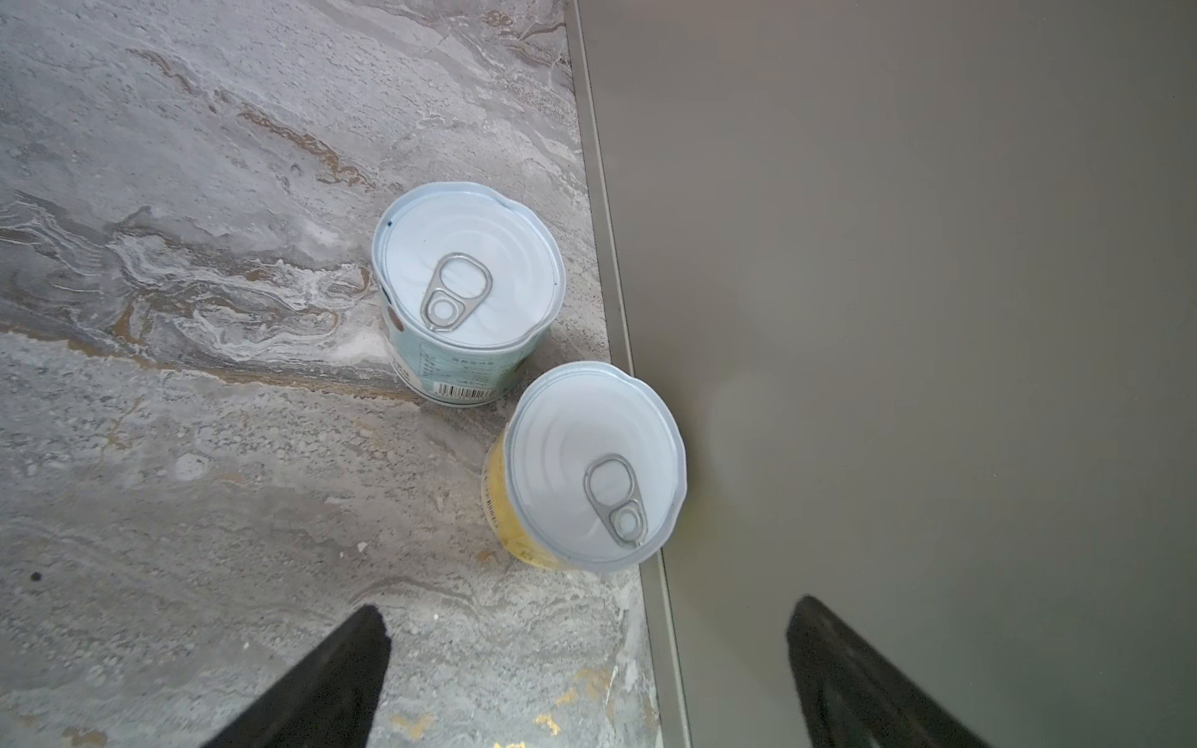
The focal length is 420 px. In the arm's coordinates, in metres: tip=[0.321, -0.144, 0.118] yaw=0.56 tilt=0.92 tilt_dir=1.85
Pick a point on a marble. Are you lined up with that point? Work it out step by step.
Marble: at (234, 487)
Where the gripper would land if lowered straight down: (499, 606)
Offset right in the image ≈ -0.109 m
Offset up in the image ≈ 0.043 m
Image right, in the arm's axes = (cos(yaw), sin(yaw)) = (cos(0.56), sin(0.56)) = (0.847, 0.531)
Image up, in the arm's axes = (-sin(yaw), cos(yaw)) = (-0.531, 0.847)
Move = offset right · image right + offset up · image up = -0.109 · (0.847, 0.531) + 0.043 · (-0.531, 0.847) = (-0.115, -0.021) m
New position = tip + move = (0.321, -0.144) + (-0.115, -0.021) = (0.206, -0.165) m
Length of the move = √((-0.115)² + (-0.021)²) = 0.117 m
Lined up (within 0.02 m)? 0.117 ≥ 0.02, so no
